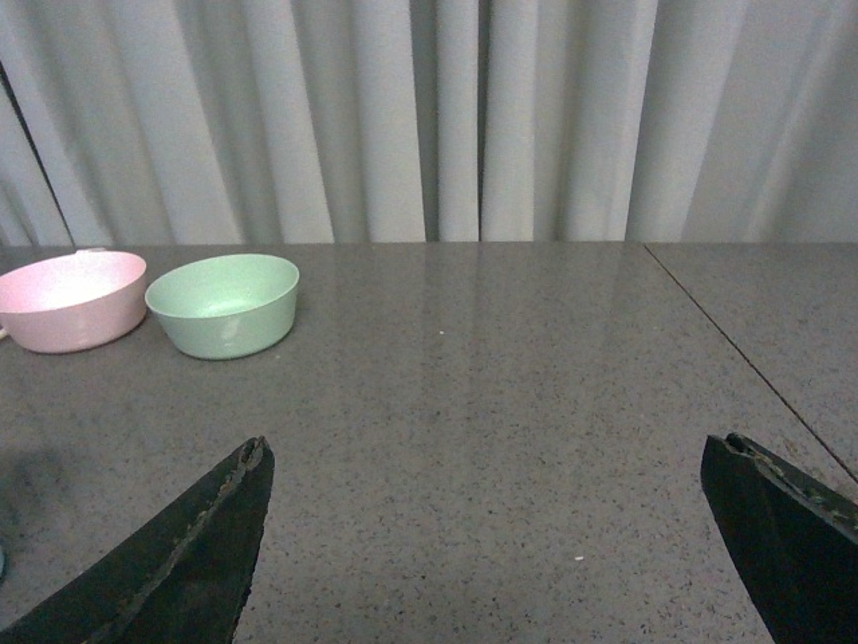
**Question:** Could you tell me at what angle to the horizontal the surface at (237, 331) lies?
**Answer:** 76 deg

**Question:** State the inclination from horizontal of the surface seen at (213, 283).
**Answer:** 73 deg

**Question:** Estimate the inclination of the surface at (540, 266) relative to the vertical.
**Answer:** 90 deg

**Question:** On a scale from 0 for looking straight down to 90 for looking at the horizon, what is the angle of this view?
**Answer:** 61 deg

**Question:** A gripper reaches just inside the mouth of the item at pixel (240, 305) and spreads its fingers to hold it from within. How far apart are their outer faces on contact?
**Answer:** 0.115 metres

